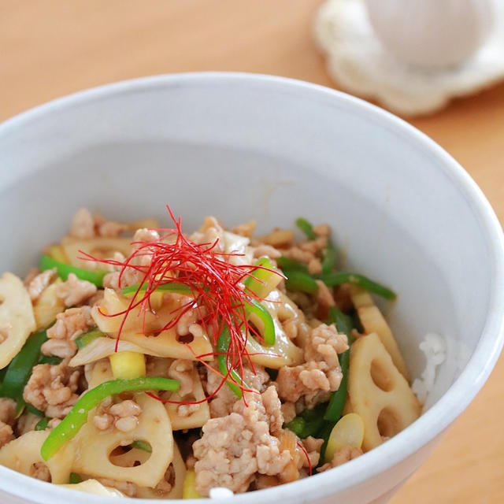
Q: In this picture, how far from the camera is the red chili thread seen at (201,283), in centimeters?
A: 30.8 centimeters, roughly.
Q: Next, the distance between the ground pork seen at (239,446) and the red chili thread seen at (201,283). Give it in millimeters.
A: They're about 52 millimeters apart.
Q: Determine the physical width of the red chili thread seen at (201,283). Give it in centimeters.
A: Best guess: 4.1 centimeters.
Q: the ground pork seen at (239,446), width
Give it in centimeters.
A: roughly 2.2 centimeters
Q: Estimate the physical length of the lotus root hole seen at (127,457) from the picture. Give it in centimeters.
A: Probably 1.1 centimeters.
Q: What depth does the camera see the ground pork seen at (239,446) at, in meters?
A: Estimated at 0.277 meters.
